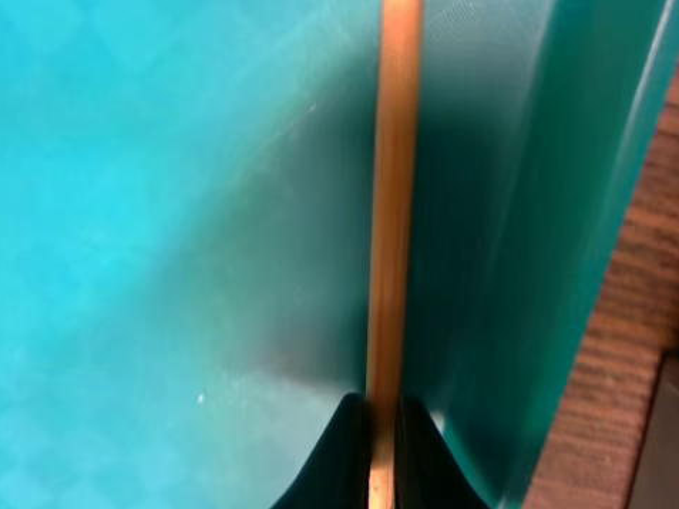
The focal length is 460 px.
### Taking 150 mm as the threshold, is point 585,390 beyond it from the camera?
No

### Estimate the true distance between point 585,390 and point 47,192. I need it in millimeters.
120 mm

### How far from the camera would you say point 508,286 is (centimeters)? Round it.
8 cm

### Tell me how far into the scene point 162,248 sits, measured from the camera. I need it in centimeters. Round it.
10 cm

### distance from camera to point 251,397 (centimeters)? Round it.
11 cm

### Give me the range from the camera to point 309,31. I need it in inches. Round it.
3 in

